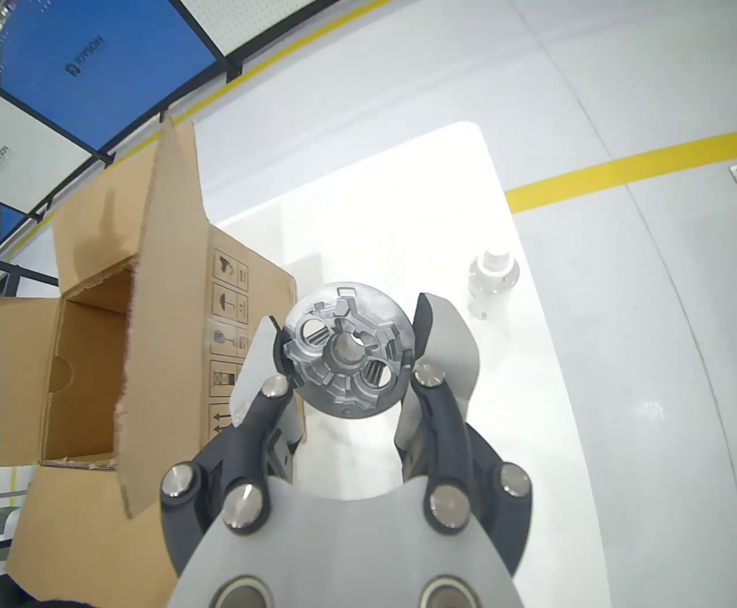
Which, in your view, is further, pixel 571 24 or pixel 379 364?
pixel 571 24

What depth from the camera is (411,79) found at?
1.268m

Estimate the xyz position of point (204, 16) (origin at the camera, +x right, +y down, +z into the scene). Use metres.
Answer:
(-0.945, -1.746, 1.516)

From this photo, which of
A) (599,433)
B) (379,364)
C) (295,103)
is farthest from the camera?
(295,103)

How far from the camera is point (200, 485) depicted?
2.63 inches

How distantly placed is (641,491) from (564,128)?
1133 mm

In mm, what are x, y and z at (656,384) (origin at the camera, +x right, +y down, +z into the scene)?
(756, 206, 655)

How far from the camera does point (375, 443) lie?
323 millimetres

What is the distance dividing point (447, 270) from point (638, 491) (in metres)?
0.802

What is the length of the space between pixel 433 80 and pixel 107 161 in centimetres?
262.6

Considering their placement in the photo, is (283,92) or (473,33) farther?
(283,92)

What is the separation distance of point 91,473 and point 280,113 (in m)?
1.818

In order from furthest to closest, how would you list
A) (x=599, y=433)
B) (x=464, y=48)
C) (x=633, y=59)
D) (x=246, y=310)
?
(x=464, y=48), (x=633, y=59), (x=599, y=433), (x=246, y=310)

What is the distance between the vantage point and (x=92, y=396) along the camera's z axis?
0.386m

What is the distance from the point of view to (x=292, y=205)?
465 mm

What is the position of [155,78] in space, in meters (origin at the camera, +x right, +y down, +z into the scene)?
(-1.405, -1.548, 1.750)

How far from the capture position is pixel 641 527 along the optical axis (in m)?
0.592

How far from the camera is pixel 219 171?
160.0cm

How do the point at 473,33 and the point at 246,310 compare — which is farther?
the point at 473,33

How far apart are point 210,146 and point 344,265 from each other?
186.7cm

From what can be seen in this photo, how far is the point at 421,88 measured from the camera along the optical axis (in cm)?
122.8

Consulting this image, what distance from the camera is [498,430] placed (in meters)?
0.283

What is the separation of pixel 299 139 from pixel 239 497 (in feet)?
5.464
